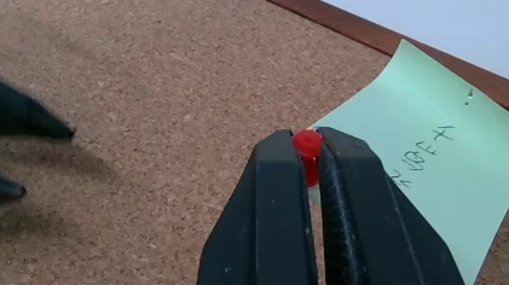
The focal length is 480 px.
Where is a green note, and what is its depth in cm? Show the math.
Pixel: (438, 152)
Edges: (377, 77), (505, 213)
Apparent size = sqrt((505 - 377)^2 + (213 - 77)^2) = 187 px
Physical size: about 5.9 cm
Depth = focal length * physical size / apparent size = 480 * 5.9 / 187 = 15.1 cm
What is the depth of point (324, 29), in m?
0.268
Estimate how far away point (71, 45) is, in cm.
26.7
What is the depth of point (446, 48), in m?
0.263
